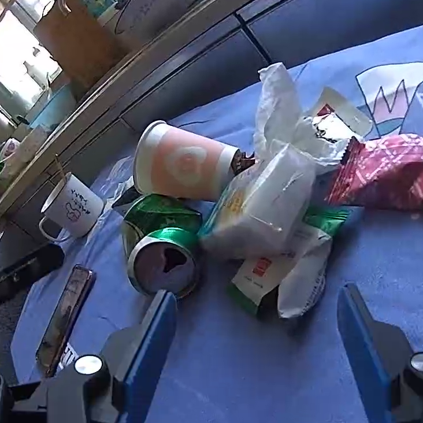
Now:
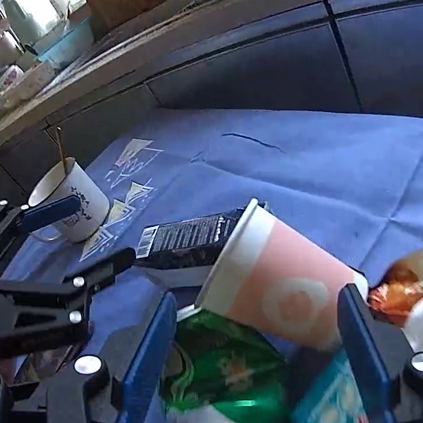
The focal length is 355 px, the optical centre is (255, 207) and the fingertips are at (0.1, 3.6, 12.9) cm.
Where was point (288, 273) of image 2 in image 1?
[178, 145]
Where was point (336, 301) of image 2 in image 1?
[212, 157]
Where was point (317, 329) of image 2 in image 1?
[206, 177]
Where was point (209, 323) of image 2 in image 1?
[148, 206]
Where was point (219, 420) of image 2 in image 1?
[149, 239]
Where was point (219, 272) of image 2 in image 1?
[138, 156]
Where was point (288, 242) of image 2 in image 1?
[177, 132]
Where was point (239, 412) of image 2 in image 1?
[163, 235]
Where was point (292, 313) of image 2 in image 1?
[186, 168]
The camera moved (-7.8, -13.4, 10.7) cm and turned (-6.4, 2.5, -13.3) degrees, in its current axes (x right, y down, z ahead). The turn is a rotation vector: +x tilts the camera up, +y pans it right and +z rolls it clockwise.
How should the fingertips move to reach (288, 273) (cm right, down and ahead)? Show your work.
In image 1: (178, 145)
Lens distortion: small
With the camera's turn undone = (178, 145) rotated by (6.4, -2.5, 13.3) degrees = (181, 84)
Disparity in y = 84 − 273 = -189 px
Pixels from centre = 84 − 207 = -123 px
Depth = (focal length × move down − pixels from centre × move ahead) / disparity = (355 × (-13.4) − (-123) × 10.7) / (-189) = (-4757 − (-1316.1)) / (-189) = -3440.9 / (-189) = 18.2 cm
Right of the camera = (x − centre x) × depth / focal length = (288 − 255) × 18.2 / 355 = 1.7 cm
Down from the camera = (y − centre y) × depth / focal length = (273 − 207) × 18.2 / 355 = 3.4 cm
From the fingertips = (right, down, depth) − fingertips = (1.7, 3.4, 18.2) − (0.1, 3.6, 12.9) = (1.6, -0.2, 5.3) cm
Would closing now pinch that exact spot? no
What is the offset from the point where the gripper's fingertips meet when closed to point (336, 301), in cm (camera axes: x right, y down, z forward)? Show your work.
In image 1: (212, 157)
Lens distortion: small
With the camera's turn undone = (212, 157) rotated by (6.4, -2.5, 13.3) degrees = (213, 105)
Disparity in y = 105 − 301 = -196 px
Pixels from centre = 105 − 207 = -102 px
Depth = (focal length × move down − pixels from centre × move ahead) / disparity = (355 × (-13.4) − (-102) × 10.7) / (-196) = (-4757 − (-1091.4)) / (-196) = -3665.6 / (-196) = 18.7 cm
Right of the camera ≈ 4.4 cm
Down from the camera ≈ 5.2 cm
From the fingertips = (right, down, depth) − fingertips = (4.4, 5.2, 18.7) − (0.1, 3.6, 12.9) = (4.3, 1.6, 5.8) cm
Would closing now pinch that exact spot? no
